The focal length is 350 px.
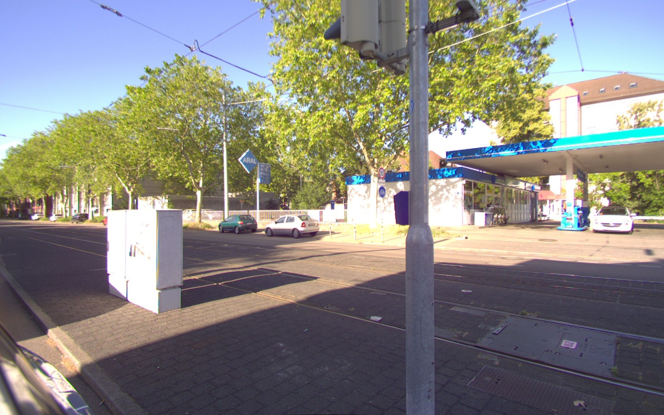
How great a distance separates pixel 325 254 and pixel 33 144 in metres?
70.7

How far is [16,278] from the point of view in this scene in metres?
7.63

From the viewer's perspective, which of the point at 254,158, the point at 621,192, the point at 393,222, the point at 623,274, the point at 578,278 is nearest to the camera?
the point at 578,278

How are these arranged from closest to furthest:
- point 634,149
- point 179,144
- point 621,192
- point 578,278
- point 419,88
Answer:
point 419,88, point 578,278, point 634,149, point 179,144, point 621,192

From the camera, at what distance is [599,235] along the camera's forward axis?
17625 mm

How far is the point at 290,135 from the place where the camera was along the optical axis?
832 inches

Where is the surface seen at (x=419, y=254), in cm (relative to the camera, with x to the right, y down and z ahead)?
(326, 163, 1216)

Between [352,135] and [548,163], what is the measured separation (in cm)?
1458

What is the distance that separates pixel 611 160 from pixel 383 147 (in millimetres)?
16621

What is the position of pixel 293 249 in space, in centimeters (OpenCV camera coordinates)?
(-124, 155, 1266)

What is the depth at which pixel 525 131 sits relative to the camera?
162 ft

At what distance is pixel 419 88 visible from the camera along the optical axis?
183cm

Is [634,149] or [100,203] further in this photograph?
[100,203]

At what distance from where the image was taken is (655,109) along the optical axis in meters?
41.9

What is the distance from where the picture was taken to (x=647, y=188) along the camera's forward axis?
40.8 m

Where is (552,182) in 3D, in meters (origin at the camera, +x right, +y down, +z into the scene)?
(32.86, -3.38, 50.35)

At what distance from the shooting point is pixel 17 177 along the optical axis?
2273 inches

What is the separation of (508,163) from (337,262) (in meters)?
20.2

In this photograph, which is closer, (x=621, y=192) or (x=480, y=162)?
(x=480, y=162)

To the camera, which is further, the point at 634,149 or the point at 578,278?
the point at 634,149

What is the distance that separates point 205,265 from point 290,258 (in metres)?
2.43

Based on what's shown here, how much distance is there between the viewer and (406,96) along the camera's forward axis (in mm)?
1859

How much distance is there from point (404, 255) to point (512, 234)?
10.3m
